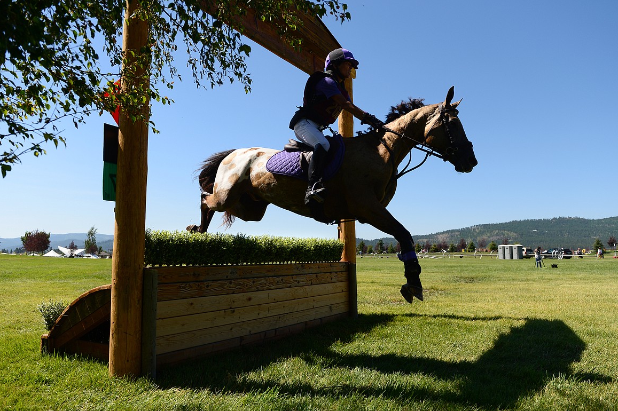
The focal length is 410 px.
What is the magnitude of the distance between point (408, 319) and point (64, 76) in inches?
229

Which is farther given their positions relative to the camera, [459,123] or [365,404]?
[459,123]

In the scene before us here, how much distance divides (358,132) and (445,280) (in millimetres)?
12734

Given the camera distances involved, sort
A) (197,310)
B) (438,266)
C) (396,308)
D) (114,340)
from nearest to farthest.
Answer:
1. (114,340)
2. (197,310)
3. (396,308)
4. (438,266)

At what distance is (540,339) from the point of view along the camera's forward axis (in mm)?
5304

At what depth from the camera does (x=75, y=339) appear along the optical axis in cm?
444

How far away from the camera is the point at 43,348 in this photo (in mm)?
4554

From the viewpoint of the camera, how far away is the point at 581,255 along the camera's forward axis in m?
52.4

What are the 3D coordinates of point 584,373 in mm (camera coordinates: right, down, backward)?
(2642, 1610, -3933)

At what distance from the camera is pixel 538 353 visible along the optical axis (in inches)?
185

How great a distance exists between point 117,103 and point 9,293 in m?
9.50

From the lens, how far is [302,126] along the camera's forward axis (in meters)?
4.24

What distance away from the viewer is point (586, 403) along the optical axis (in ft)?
10.3

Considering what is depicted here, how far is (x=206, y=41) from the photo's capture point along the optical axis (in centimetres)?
348

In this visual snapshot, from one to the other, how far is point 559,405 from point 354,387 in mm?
1572

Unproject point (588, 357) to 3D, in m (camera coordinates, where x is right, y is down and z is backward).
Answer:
(3.05, 1.66, -4.48)

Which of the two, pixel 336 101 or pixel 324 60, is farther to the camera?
pixel 324 60

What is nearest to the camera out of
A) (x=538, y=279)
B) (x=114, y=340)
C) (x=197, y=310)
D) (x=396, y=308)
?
(x=114, y=340)

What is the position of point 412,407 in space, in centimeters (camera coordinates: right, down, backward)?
(78, 151, -308)

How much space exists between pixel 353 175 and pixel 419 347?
2.36 metres

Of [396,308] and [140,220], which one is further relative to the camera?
[396,308]

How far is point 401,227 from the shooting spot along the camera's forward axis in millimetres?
3948

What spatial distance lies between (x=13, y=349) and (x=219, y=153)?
325 cm
